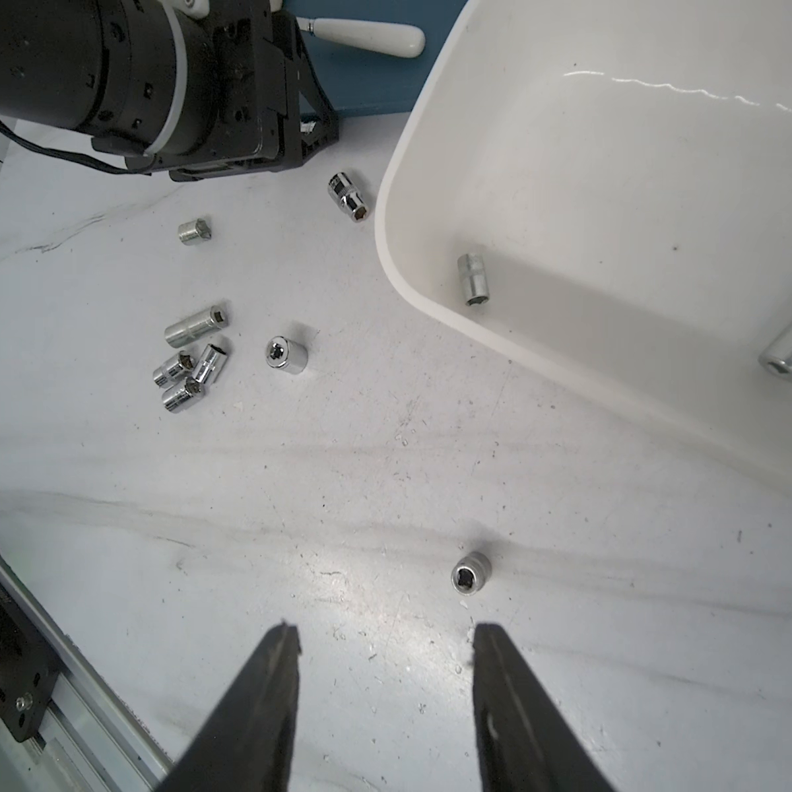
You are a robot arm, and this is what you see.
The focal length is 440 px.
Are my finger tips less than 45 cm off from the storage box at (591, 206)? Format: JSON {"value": true}
